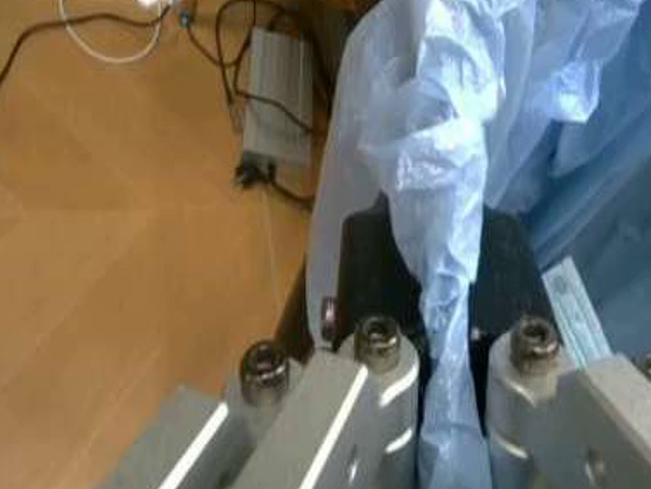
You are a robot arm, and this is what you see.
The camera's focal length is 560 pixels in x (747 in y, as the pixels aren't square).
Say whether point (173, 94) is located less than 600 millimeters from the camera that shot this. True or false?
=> false
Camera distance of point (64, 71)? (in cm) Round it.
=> approximately 109 centimeters
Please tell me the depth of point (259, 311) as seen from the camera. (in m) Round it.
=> approximately 1.01 meters
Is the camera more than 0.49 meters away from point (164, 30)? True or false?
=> true
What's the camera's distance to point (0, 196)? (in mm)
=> approximately 968 millimeters
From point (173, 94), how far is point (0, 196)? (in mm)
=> approximately 330 millimeters
